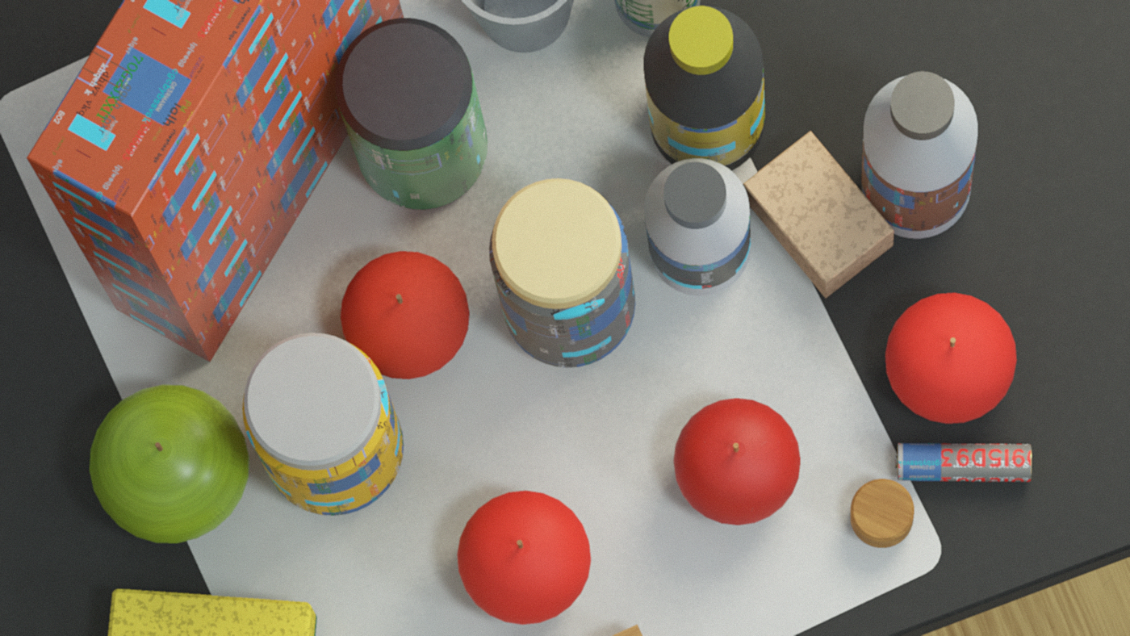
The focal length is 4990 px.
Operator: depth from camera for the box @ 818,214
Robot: 8.0 ft
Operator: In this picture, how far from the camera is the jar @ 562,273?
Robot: 7.7 ft
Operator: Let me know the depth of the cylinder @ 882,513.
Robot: 8.0 ft
